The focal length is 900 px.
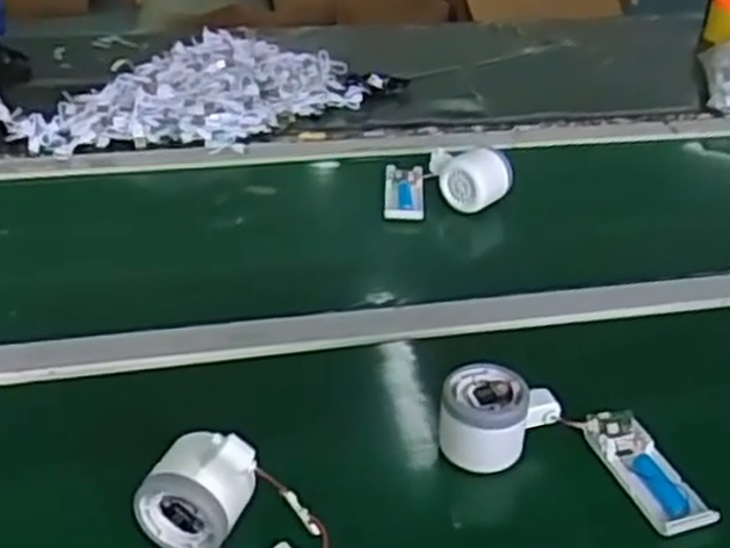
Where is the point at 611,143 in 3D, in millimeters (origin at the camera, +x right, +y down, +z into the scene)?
(300, -159, 1094)

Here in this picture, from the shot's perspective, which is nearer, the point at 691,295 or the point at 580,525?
the point at 580,525

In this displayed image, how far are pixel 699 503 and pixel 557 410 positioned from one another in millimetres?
108

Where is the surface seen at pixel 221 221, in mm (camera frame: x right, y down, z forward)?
(-145, -53, 913)

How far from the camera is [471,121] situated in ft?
3.740

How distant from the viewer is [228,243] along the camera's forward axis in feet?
2.970

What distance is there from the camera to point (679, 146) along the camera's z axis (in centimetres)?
111.3

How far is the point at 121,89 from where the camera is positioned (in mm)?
1032

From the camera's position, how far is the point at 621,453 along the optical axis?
61.8cm

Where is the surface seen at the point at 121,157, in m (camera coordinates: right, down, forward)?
(-0.270, -0.130, 1.011)

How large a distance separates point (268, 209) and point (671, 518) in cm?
49.8

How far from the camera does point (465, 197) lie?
901mm

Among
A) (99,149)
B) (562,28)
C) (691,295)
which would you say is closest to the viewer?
(691,295)

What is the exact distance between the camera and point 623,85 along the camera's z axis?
123.7cm

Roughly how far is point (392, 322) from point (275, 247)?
183mm

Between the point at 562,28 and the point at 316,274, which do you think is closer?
the point at 316,274

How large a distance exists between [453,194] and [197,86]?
0.341 m

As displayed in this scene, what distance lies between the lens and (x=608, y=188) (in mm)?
1122

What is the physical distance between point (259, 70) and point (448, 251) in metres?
0.354

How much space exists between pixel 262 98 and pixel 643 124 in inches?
18.37

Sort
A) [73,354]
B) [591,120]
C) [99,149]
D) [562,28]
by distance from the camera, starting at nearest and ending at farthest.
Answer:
[73,354] → [99,149] → [591,120] → [562,28]

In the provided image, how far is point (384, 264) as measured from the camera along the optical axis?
918 mm

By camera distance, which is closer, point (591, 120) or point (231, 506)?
point (231, 506)
